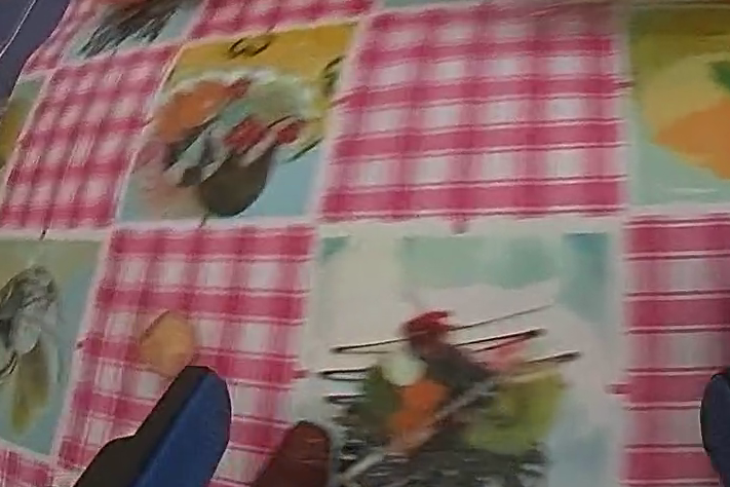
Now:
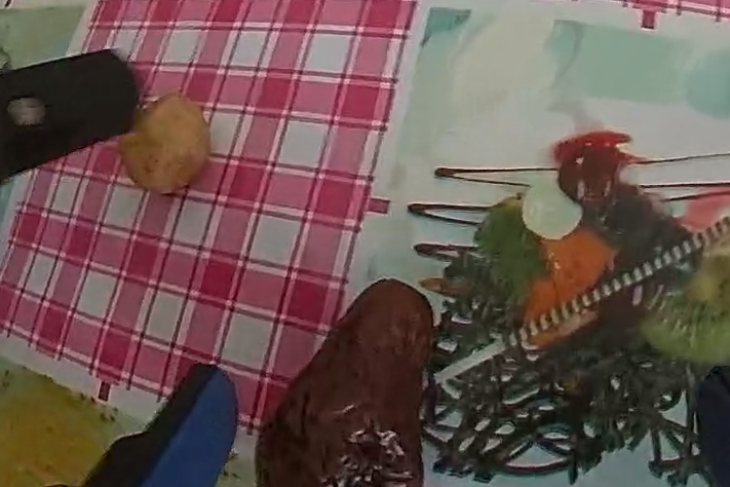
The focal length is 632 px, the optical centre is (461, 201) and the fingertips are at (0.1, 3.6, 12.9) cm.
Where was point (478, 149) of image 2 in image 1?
[358, 332]
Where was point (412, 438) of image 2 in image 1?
out of view
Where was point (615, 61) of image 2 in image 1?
[439, 261]
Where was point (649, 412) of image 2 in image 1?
out of view
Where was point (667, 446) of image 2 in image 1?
out of view
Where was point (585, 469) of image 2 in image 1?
out of view
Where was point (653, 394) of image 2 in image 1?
[474, 477]
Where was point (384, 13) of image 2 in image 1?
[294, 244]
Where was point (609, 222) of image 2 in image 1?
[440, 370]
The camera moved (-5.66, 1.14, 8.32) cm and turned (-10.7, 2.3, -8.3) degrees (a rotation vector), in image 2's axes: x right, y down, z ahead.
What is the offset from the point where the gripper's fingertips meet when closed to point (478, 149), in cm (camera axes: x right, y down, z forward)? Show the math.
Same point in image 1: (358, 332)
Lens distortion: small
With the camera's turn undone = (358, 332) rotated by (10.7, -2.3, 8.3) degrees = (325, 195)
Disparity in x = 325 - 478 = -153 px
Pixels from centre = 325 - 461 = -136 px
Depth = (focal length × move right - pixels from centre × move ahead) / disparity = (632 × (-5.66) - (-136) × 8.32) / (-153) = (-3577.12 - (-1131.52)) / (-153) = -2445.6 / (-153) = 16.0 cm
Right of the camera = (x - centre x) × depth / focal length = (478 - 461) × 16.0 / 632 = 0.4 cm
Down from the camera = (y - centre y) × depth / focal length = (149 - 201) × 16.0 / 632 = -1.3 cm
Offset = (right, down, depth) - fingertips = (0.4, -1.3, 16.0) - (0.1, 3.6, 12.9) = (0.3, -4.9, 3.1) cm
Between the fingers? no
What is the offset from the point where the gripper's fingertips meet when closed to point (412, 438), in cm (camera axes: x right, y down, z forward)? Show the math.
Same point in image 1: out of view, so can't triangulate
Depth by eye ≈ 11.6 cm
Right of the camera ≈ -0.9 cm
Down from the camera ≈ 4.6 cm
Offset = (right, down, depth) - fingertips = (-0.9, 4.6, 11.6) - (0.1, 3.6, 12.9) = (-1.0, 1.0, -1.3) cm
Between the fingers? yes
